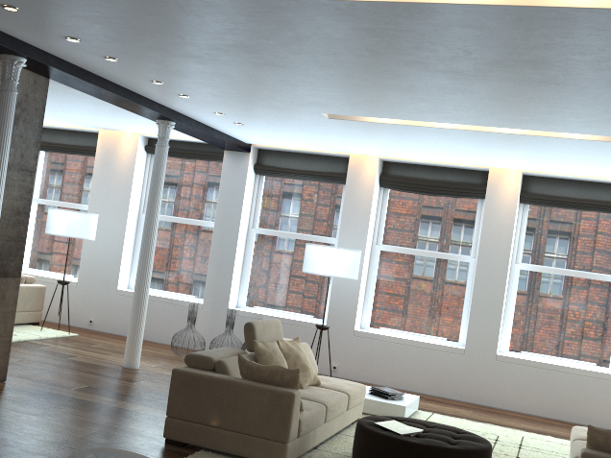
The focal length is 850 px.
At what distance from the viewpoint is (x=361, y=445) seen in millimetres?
6530

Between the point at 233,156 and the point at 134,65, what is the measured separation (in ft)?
16.0

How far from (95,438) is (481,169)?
22.0 feet

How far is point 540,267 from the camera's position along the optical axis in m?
11.1

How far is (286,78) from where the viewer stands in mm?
6961

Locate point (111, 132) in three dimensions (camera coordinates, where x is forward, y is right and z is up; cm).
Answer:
(1268, -292, 146)

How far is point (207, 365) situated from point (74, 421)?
47.0 inches

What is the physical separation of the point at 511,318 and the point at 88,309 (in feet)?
19.9

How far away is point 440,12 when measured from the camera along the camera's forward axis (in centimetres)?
467

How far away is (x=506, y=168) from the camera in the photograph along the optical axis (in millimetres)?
11020

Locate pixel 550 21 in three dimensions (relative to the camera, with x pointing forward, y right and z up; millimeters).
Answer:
(4587, 1286, 1091)

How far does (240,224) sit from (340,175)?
1561mm

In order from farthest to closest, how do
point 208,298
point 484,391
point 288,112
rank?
point 208,298 > point 484,391 > point 288,112

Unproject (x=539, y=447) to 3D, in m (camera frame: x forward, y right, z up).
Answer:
(8.58, 2.30, -2.16)

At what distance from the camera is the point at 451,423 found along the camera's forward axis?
9.17m

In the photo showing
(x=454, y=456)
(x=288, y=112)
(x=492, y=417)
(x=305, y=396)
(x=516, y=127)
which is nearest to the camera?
(x=454, y=456)

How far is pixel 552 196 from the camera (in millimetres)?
11096

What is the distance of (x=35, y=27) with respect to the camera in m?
6.26

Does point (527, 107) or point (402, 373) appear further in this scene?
point (402, 373)

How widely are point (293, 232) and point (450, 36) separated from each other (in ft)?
23.7

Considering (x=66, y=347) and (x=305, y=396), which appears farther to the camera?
(x=66, y=347)

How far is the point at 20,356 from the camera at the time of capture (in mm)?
9366

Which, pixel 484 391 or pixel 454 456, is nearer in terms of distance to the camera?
pixel 454 456
